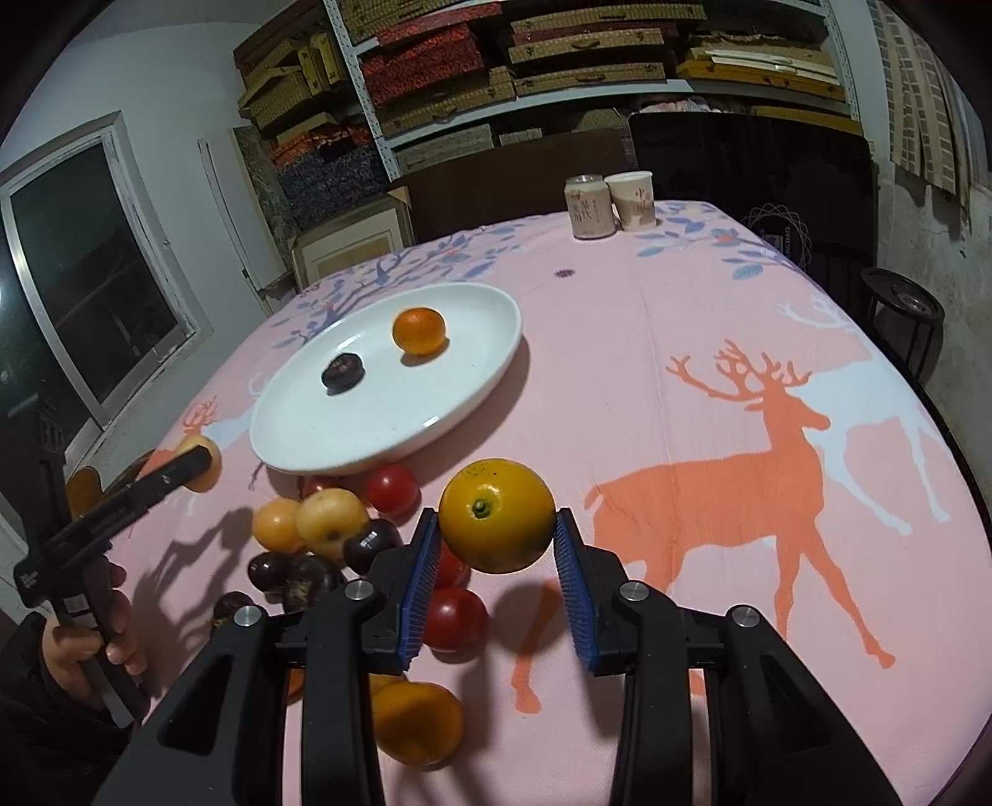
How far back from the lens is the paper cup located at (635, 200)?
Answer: 44.5 cm
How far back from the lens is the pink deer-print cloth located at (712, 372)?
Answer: 23.3 cm
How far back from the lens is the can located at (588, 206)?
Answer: 45.9 cm
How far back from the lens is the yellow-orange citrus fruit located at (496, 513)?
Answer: 10.9 cm
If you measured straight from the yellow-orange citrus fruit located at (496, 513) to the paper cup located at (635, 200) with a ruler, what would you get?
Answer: 51.4 cm
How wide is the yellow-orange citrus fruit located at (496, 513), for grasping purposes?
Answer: 3.6 cm
